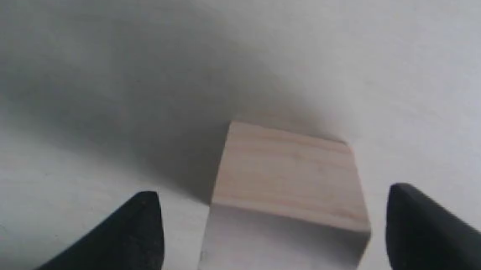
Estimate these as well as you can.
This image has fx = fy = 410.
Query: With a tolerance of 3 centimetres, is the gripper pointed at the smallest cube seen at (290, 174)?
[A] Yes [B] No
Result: [A] Yes
